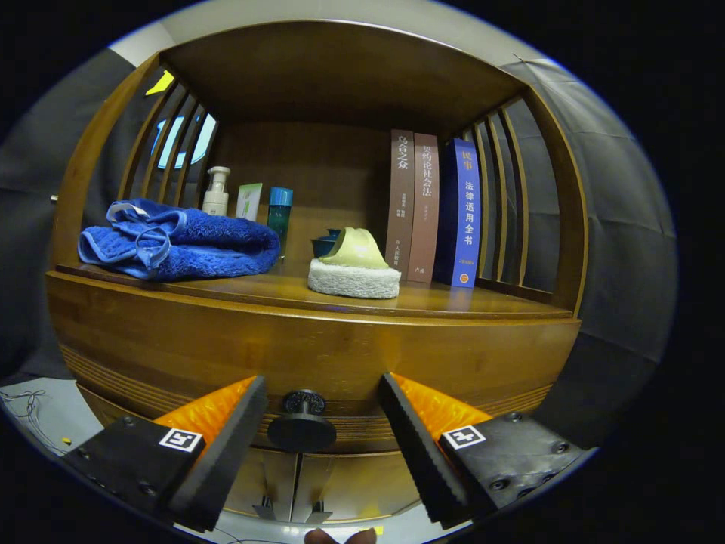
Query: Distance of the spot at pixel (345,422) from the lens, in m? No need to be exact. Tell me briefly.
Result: Roughly 0.13 metres from the viewpoint.
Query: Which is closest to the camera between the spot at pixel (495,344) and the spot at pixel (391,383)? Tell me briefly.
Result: The spot at pixel (391,383) is closest.
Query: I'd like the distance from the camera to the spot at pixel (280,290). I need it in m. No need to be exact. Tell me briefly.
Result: Maybe 0.16 metres.
